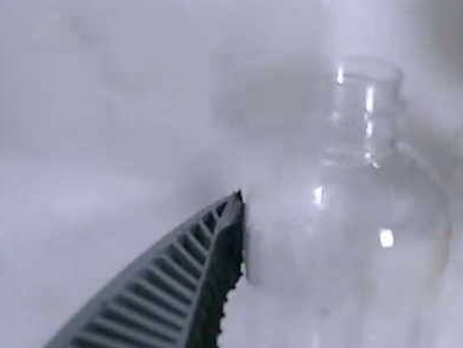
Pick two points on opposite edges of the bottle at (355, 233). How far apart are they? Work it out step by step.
Physical size ≈ 5.1 cm
Opposite edges: (247, 233), (448, 233)
Size in pixels = 448 - 247 = 201 px
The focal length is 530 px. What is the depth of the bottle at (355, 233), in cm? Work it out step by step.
Depth = focal length * physical size / size in pixels = 530 * 5.1 / 201 = 13.4 cm
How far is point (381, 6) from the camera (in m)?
0.112
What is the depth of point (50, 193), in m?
0.130
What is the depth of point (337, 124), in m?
0.122
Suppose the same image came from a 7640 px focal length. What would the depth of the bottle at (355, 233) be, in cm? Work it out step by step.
Depth = focal length * physical size / size in pixels = 7640 * 5.1 / 201 = 193.9 cm
